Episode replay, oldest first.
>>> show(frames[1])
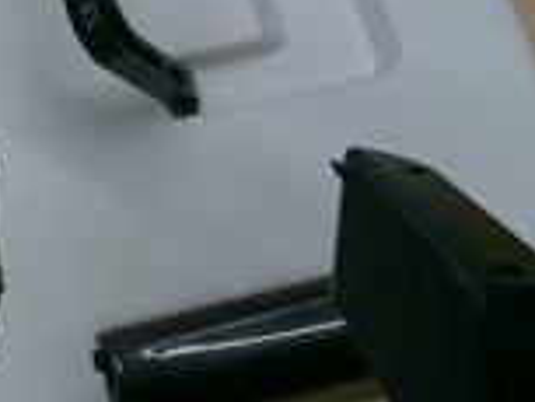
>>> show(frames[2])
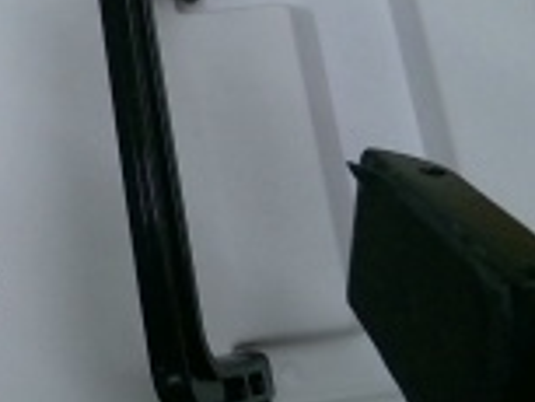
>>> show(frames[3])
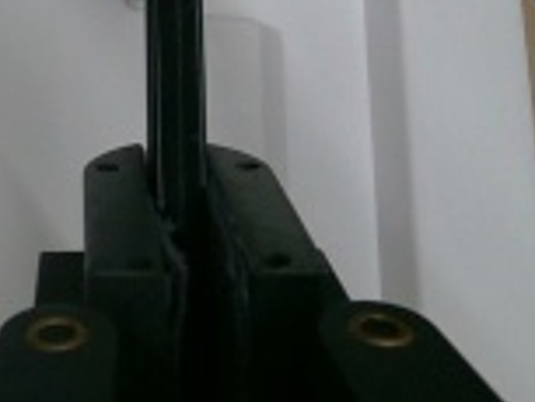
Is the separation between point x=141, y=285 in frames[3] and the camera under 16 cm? yes
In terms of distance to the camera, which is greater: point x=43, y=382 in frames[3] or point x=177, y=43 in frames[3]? Point x=177, y=43 in frames[3] is farther.
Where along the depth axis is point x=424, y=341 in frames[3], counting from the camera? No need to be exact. That's 7 cm.
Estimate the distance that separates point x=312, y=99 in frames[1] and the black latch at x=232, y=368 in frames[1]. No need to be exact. It's about 7 cm.
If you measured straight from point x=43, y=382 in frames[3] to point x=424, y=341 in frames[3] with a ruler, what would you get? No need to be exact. Looks like 3 cm.
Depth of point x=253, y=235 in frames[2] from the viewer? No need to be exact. About 17 cm.
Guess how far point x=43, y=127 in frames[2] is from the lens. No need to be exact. Around 17 cm.
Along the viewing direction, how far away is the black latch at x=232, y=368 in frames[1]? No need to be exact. Depth: 16 cm.
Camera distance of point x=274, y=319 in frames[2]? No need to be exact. Roughly 17 cm.
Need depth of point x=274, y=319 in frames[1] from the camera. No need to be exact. Maybe 16 cm.
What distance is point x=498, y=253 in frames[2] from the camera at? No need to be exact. 8 cm from the camera.
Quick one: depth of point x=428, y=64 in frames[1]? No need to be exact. It's 19 cm away.
